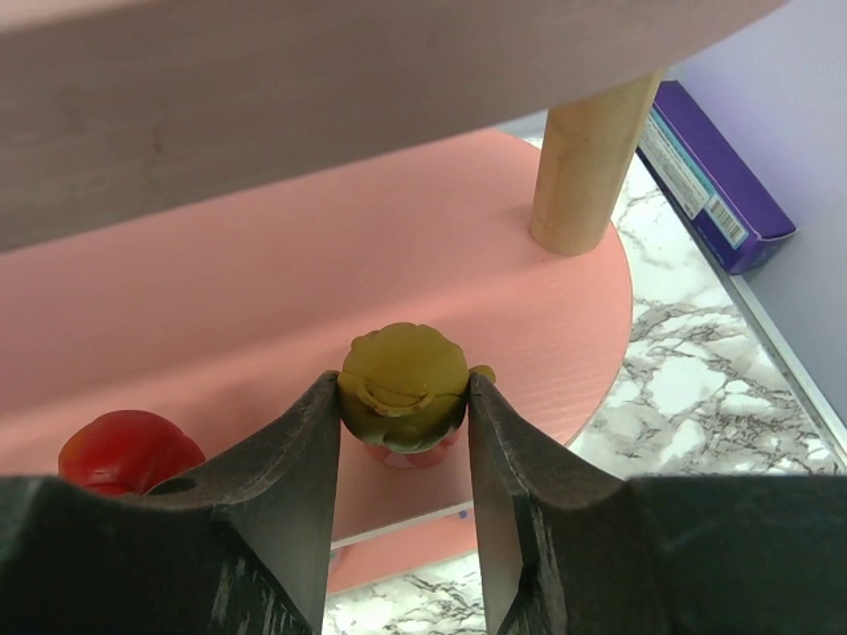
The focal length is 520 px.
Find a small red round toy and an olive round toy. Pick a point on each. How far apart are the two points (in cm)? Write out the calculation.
Small red round toy: pixel (127, 450), depth ≈ 12.9 cm
Olive round toy: pixel (404, 376), depth ≈ 13.6 cm
Offset in the image plane ≈ 7.1 cm
Depth offset = 13.6 - 12.9 = 0.7 cm
Total distance = √(offset in the image plane² + depth offset²) = √(7.1² + 0.7²) = 7.1 cm
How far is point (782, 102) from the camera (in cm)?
38.7
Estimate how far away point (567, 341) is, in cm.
18.5
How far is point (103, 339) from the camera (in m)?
0.20
